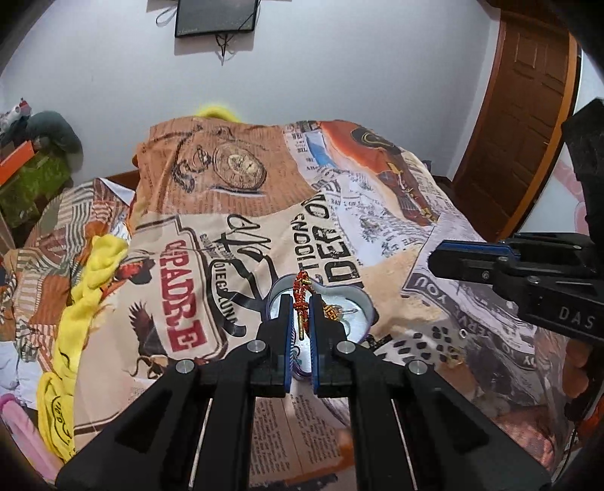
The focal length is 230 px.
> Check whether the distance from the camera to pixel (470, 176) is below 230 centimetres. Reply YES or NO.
YES
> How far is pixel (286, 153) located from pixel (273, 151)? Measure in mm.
39
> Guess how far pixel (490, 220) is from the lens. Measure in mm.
1447
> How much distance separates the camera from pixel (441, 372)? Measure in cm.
15.4
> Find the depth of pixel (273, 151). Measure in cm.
58.3
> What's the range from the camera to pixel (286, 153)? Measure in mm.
600
